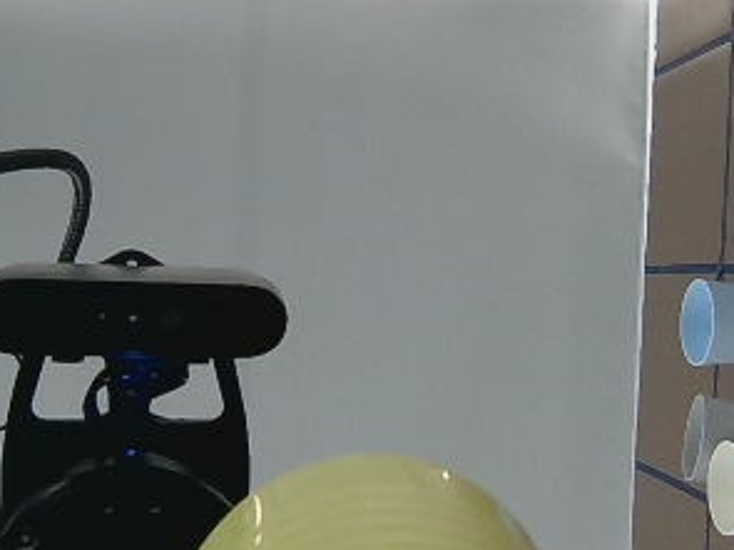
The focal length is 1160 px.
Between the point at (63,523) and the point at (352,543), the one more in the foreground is the point at (352,543).
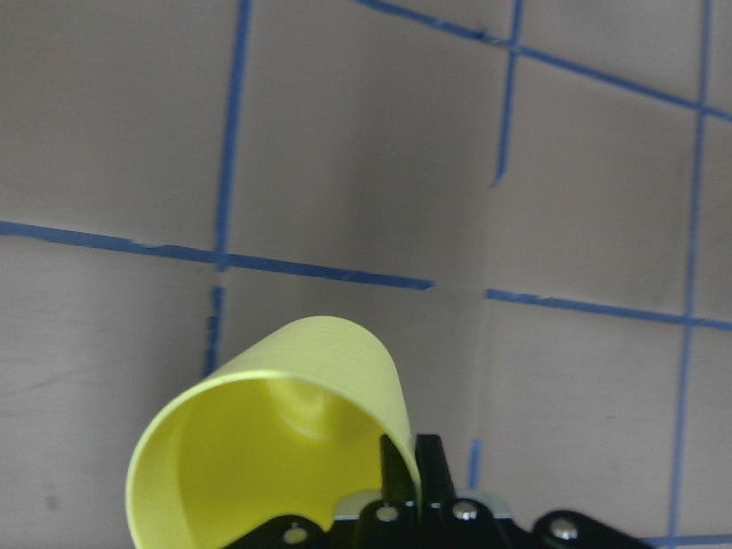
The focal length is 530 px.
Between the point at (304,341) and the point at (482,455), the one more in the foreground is the point at (304,341).
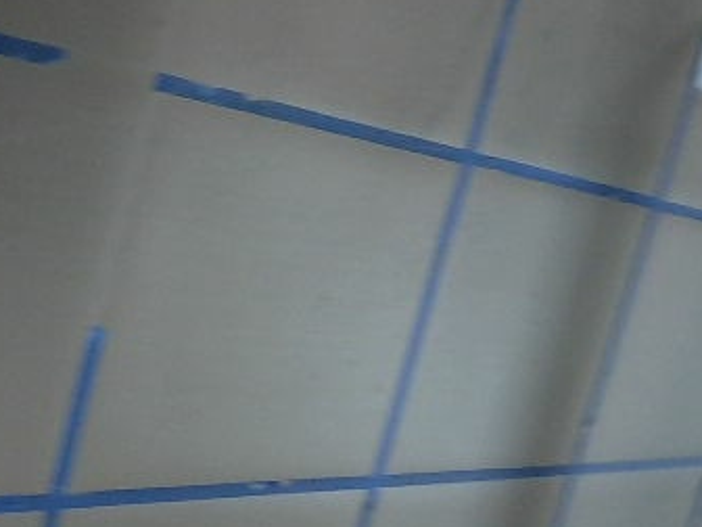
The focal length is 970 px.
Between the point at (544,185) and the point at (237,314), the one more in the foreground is the point at (237,314).
